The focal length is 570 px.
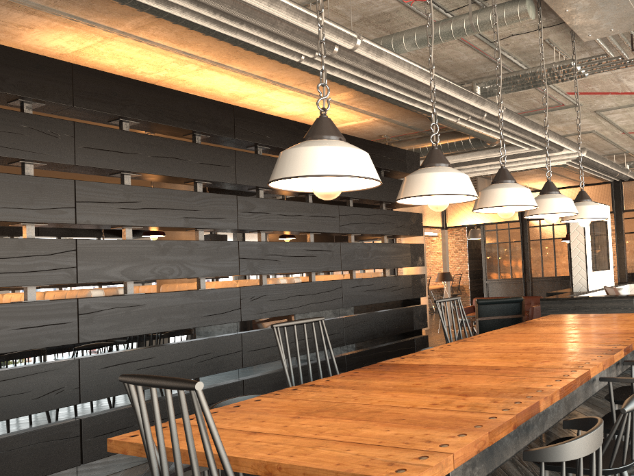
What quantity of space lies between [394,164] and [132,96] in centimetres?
302

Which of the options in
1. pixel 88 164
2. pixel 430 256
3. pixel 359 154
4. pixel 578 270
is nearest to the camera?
pixel 359 154

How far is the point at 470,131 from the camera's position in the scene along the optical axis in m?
6.17

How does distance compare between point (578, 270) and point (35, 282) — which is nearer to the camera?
point (35, 282)

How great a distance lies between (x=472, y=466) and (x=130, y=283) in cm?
364

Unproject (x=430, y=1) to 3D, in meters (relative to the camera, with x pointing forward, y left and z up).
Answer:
(2.49, -0.48, 1.04)

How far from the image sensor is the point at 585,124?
277 inches

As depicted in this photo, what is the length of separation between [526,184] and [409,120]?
6521 millimetres

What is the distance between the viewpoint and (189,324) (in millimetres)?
4903

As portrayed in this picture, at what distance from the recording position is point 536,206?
2.81 metres

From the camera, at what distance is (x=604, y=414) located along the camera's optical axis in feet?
13.5

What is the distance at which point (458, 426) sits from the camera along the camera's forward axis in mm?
1644

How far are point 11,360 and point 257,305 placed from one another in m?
1.72

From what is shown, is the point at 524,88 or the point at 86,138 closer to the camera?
the point at 86,138

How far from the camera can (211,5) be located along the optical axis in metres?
3.34

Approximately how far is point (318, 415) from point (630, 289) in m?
8.46

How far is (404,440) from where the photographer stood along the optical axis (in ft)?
5.20

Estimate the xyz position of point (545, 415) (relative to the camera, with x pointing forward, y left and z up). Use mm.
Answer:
(1938, -802, -652)

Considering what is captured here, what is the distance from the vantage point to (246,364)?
17.2ft

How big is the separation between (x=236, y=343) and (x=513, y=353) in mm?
2845

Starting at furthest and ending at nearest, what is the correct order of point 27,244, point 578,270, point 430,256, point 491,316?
1. point 430,256
2. point 491,316
3. point 578,270
4. point 27,244

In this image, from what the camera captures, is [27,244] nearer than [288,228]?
Yes

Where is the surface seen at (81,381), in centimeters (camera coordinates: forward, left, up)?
(436, 143, -92)
